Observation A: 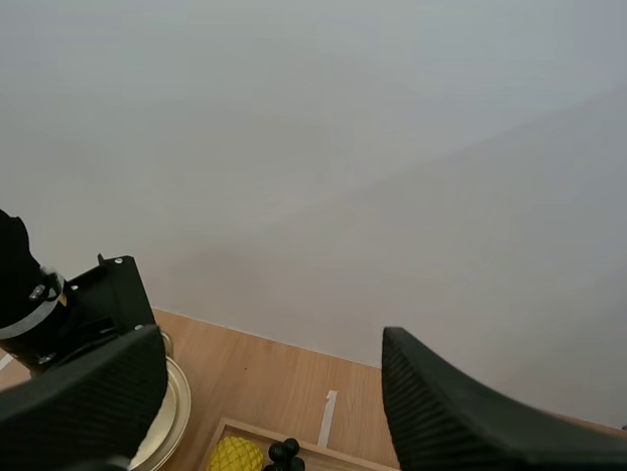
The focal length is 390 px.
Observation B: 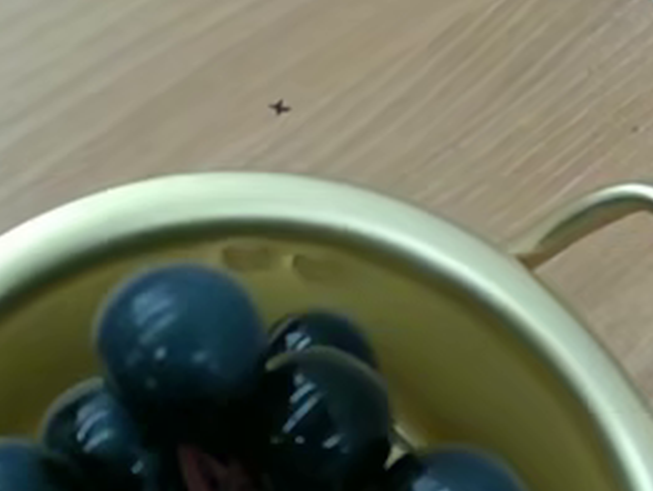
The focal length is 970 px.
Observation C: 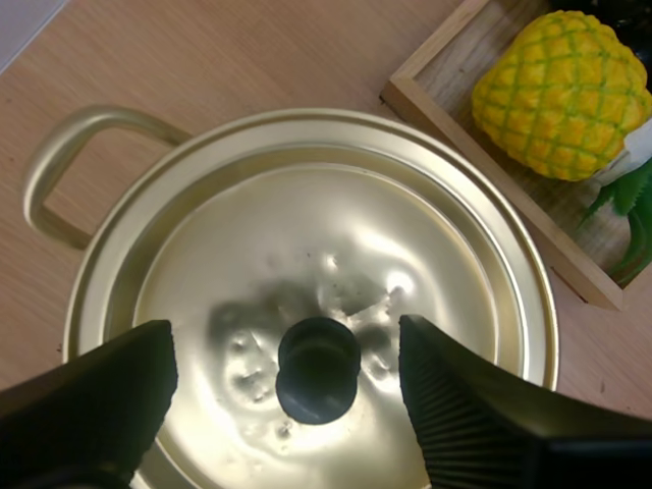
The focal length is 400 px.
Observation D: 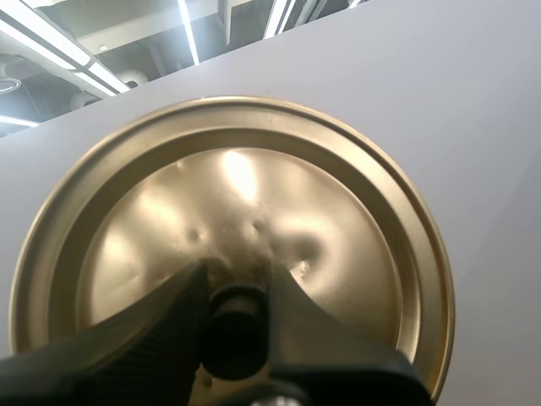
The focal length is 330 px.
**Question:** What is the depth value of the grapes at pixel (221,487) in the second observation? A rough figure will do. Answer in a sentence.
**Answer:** Relative to the camera, the grapes at pixel (221,487) in the second observation sits at a depth of 12 centimeters.

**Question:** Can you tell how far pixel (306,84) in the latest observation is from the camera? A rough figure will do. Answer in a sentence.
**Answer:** Along the camera's viewing axis, pixel (306,84) in the latest observation is 45 centimeters out.

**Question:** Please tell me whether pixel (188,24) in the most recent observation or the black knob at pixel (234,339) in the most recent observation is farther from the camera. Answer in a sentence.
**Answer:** Between pixel (188,24) in the most recent observation and the black knob at pixel (234,339) in the most recent observation, the more distant from the lens is pixel (188,24) in the most recent observation.

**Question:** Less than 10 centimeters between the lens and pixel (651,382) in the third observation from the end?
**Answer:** No

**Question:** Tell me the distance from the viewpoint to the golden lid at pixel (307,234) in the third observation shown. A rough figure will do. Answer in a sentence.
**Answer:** As far as I can tell, the golden lid at pixel (307,234) in the third observation shown is 14 centimeters from the camera.

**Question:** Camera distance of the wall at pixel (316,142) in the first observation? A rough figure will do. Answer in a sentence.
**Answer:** Measured from the camera, the wall at pixel (316,142) in the first observation is 40 centimeters away.

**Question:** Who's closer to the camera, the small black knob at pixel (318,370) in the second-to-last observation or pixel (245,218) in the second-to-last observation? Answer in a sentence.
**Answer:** Looking at the small black knob at pixel (318,370) in the second-to-last observation and pixel (245,218) in the second-to-last observation, what sits nearer the lens is the small black knob at pixel (318,370) in the second-to-last observation.

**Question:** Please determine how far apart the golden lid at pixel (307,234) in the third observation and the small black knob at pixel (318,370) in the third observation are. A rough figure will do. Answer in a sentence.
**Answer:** The golden lid at pixel (307,234) in the third observation and the small black knob at pixel (318,370) in the third observation sit about 5 centimeters from each other.

